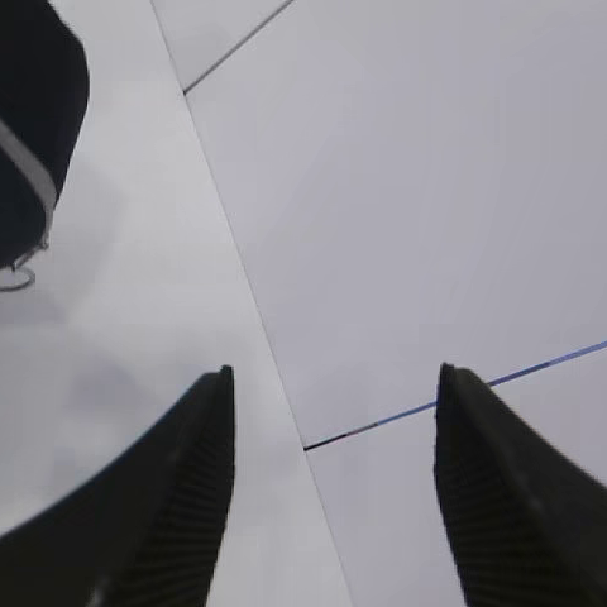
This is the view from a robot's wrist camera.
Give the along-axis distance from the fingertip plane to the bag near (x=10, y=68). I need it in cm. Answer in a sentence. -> Along the tool axis, the bag near (x=10, y=68) sits beyond the tool tip by 14.9 centimetres.
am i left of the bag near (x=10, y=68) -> No.
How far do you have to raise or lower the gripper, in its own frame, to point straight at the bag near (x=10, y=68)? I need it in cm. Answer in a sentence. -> For the arm to point straight at the bag near (x=10, y=68), its up/down shift in the end effector's frame is 4.8 centimetres up.
